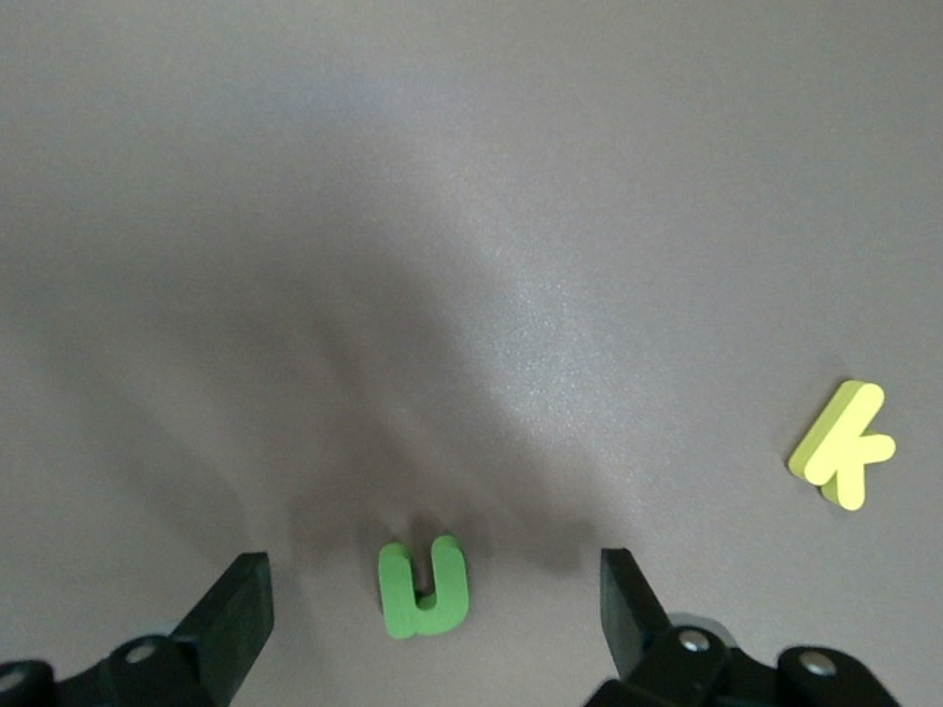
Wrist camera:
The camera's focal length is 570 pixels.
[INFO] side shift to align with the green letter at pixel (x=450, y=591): 0.4cm to the right
